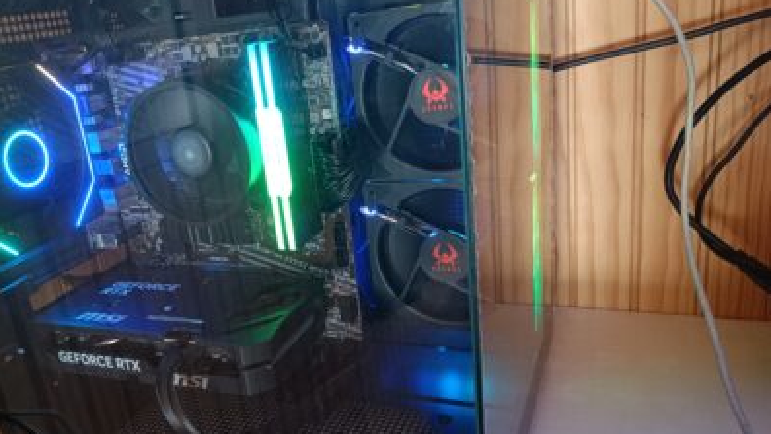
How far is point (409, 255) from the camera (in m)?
0.50
